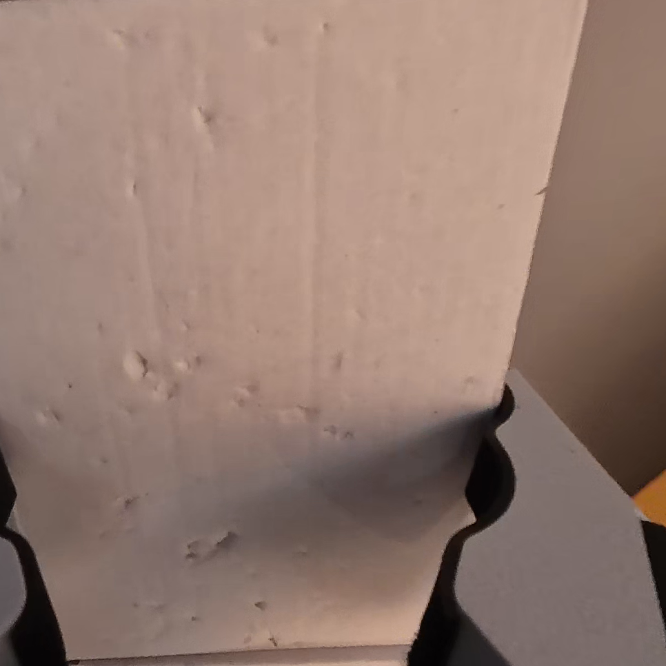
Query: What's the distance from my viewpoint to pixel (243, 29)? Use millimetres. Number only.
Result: 83
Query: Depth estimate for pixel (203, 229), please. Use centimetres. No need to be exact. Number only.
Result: 9
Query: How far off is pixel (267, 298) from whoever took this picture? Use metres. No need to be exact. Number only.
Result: 0.10
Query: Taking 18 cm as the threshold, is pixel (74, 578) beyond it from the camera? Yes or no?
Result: No
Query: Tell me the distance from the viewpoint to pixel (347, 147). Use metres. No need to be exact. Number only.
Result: 0.09
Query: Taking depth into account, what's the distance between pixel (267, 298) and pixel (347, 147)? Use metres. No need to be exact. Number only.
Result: 0.03
